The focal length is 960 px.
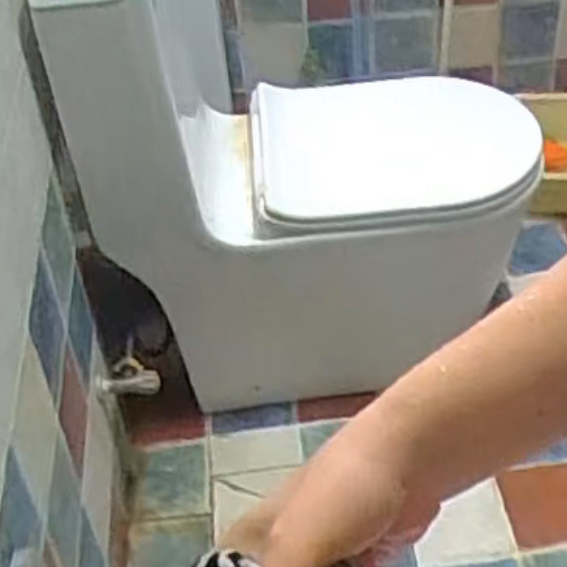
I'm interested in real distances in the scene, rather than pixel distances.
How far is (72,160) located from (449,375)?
0.961 meters

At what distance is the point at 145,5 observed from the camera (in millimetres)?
1121

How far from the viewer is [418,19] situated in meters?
2.103

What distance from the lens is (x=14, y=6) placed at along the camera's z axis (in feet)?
3.503

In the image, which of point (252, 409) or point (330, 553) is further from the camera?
point (252, 409)

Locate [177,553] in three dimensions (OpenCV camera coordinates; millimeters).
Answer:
(-157, 403, 1447)

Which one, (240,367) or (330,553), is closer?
(330,553)

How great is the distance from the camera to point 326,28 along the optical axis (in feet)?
6.912

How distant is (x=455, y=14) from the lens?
7.037 ft

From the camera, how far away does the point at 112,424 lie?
148.0 centimetres

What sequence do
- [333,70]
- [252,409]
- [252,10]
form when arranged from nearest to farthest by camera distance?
[252,409] < [252,10] < [333,70]

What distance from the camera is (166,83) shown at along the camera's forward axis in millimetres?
1247

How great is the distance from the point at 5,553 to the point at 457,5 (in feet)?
5.439

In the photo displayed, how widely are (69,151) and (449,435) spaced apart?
0.956 metres

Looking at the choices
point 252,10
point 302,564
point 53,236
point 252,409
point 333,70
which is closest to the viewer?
point 302,564

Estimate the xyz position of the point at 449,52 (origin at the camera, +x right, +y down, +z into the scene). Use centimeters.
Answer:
(39.2, -54.6, 225.3)

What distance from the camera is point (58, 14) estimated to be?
1092 mm

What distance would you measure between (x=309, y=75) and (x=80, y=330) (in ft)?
3.542

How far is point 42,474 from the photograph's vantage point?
3.301ft

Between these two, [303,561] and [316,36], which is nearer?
[303,561]

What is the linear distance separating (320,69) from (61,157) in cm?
109.1

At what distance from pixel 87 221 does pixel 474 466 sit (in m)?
1.012

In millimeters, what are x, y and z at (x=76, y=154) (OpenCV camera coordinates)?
(-265, -166, 1250)
